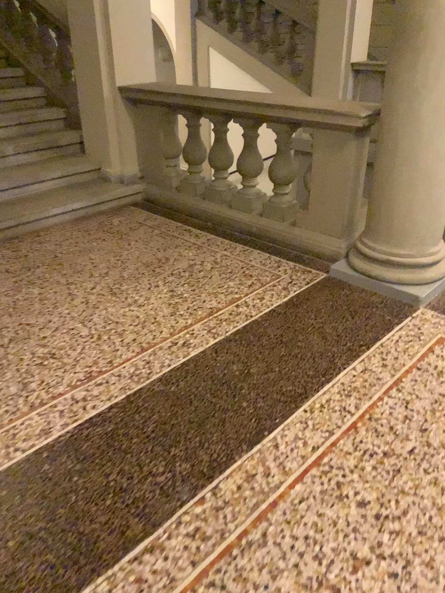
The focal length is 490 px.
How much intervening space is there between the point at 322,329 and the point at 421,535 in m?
1.08

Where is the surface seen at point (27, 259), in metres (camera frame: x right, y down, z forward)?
(-1.20, -0.19, 3.07)

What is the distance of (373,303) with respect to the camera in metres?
2.55

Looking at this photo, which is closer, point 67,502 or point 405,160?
point 67,502

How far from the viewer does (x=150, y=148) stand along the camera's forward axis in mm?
3742

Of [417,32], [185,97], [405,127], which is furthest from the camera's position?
[185,97]

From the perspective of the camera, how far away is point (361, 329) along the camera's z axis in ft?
7.69

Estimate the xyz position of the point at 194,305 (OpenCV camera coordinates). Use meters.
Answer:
(-0.14, 0.08, 2.53)

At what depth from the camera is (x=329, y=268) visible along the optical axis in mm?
2805

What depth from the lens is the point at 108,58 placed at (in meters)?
3.61

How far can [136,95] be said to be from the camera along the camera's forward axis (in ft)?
11.6

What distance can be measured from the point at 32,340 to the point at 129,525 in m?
1.13

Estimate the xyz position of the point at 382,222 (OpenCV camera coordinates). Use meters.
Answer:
(0.83, -0.35, 2.56)

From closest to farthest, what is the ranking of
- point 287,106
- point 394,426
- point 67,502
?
point 67,502 → point 394,426 → point 287,106

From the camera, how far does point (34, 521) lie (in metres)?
1.43

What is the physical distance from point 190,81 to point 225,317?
1.92m

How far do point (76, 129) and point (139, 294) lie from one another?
240 cm

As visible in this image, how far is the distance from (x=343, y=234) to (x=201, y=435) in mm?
1545

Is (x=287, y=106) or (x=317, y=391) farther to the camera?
(x=287, y=106)

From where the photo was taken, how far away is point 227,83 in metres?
3.32

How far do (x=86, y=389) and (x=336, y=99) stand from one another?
1.89m

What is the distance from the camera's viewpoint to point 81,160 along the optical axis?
13.4 ft

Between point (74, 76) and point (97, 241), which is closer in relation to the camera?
point (97, 241)
